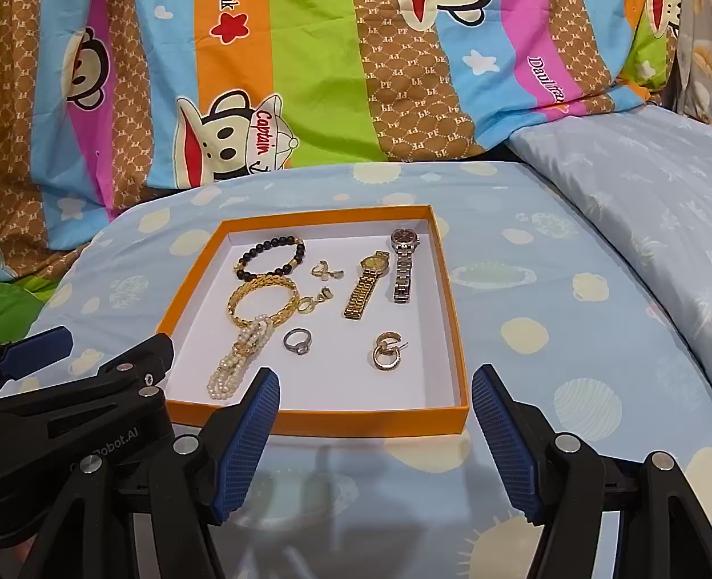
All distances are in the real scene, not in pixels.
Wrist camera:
Q: What's the spatial distance between the spot at pixel [149, 182] and the spot at pixel [337, 228]?
A: 16.0 inches
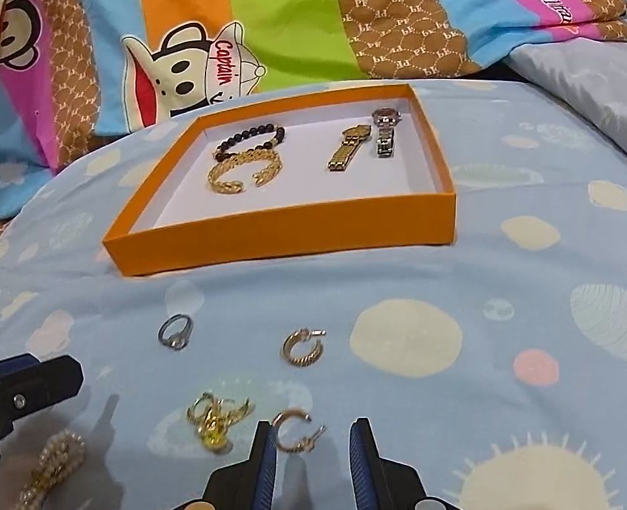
Q: What's the spatial distance between the spot at pixel [461, 352] and the spot at pixel [97, 95]?
A: 25.9 inches
